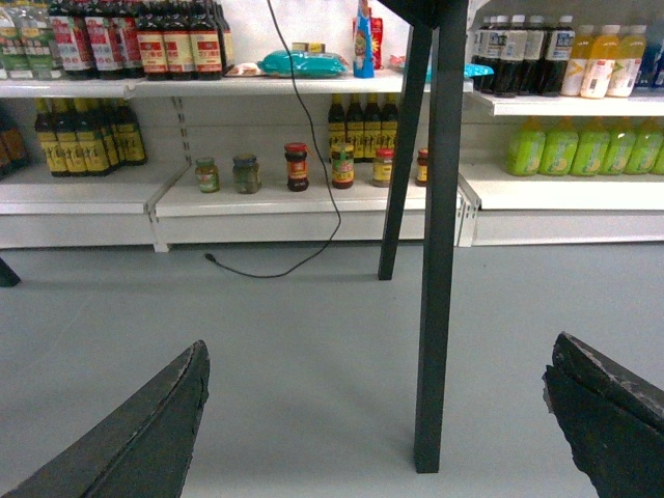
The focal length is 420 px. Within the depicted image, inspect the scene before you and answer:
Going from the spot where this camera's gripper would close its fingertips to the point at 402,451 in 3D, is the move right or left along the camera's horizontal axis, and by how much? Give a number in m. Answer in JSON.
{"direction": "right", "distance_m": 0.098}

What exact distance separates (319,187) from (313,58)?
370mm

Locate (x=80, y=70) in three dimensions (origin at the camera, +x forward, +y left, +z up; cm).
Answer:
(112.8, 70.9, 51.4)

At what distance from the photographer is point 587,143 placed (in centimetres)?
133.0

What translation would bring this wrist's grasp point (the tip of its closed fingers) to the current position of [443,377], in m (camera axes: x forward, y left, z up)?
(0.532, -0.150, -0.161)

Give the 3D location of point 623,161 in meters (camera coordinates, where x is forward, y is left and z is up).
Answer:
(1.375, -0.948, 0.321)

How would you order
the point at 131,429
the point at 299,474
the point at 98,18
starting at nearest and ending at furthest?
the point at 131,429, the point at 299,474, the point at 98,18

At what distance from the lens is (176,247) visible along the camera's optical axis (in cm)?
131.5

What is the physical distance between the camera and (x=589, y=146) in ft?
4.375

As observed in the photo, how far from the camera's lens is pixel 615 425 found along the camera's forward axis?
0.254 ft

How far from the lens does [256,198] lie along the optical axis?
1237mm

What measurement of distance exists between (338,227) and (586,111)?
0.766 meters

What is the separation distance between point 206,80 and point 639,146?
4.513 ft

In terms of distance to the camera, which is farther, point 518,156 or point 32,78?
point 518,156

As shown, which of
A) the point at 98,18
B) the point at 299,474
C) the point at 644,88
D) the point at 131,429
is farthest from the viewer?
the point at 644,88

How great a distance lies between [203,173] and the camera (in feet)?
4.092

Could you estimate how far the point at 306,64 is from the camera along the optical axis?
43.09 inches

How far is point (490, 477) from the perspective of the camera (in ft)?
2.159

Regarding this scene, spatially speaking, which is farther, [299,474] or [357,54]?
[357,54]

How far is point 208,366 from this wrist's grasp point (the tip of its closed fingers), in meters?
0.042

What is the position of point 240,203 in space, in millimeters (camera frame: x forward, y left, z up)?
(1207, 288, 155)

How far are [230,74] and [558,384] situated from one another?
1254 millimetres

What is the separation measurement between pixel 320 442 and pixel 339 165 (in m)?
0.788

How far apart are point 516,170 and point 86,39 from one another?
134.1 cm

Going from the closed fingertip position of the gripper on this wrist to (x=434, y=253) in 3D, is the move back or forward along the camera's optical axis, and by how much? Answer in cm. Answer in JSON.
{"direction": "forward", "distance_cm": 48.7}

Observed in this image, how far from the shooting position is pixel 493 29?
3.954 ft
